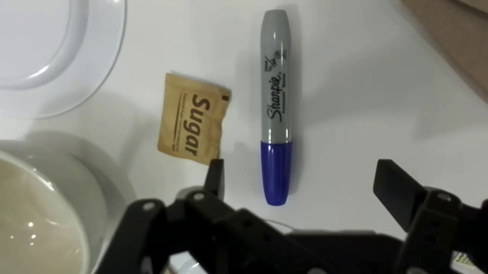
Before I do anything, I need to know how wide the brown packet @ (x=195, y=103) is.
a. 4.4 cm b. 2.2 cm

a.

